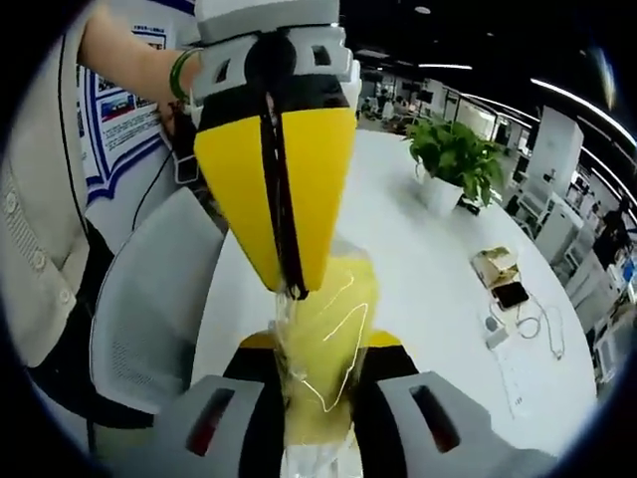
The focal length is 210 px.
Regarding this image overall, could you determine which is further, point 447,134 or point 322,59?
point 447,134

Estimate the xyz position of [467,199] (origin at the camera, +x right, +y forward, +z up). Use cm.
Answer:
(62.3, 71.8, 15.3)

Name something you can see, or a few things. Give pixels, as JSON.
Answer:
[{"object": "green bracelet", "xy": [176, 75]}]

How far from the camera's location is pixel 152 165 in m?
1.443

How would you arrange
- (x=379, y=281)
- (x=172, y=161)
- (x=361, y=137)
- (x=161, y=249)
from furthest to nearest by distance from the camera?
(x=172, y=161) → (x=361, y=137) → (x=379, y=281) → (x=161, y=249)

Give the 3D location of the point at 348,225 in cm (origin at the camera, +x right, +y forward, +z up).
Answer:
(7.9, 56.4, 2.8)

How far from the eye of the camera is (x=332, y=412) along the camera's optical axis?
0.066 metres

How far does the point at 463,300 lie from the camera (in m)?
0.383

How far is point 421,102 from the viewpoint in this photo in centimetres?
428.7

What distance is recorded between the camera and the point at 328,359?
7.2 centimetres

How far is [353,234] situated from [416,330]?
0.286 m

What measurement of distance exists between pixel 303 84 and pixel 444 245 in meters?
0.593

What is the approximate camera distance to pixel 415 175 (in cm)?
90.0

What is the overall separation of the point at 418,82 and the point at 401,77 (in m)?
0.477

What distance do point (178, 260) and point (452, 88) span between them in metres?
6.358

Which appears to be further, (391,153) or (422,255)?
(391,153)

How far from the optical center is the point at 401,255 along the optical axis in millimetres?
486

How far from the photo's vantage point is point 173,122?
4.522ft
